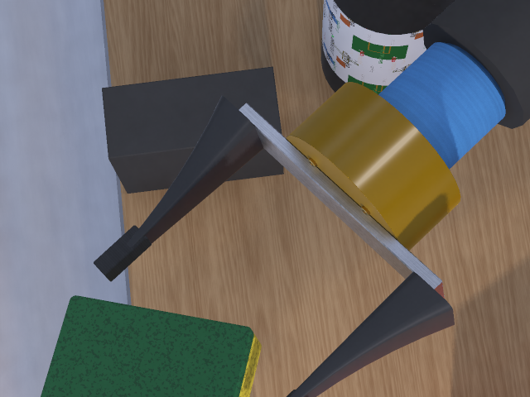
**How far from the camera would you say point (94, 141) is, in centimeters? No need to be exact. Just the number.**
145

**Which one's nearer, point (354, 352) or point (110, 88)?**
point (354, 352)

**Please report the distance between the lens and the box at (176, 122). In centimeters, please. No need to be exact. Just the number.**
82

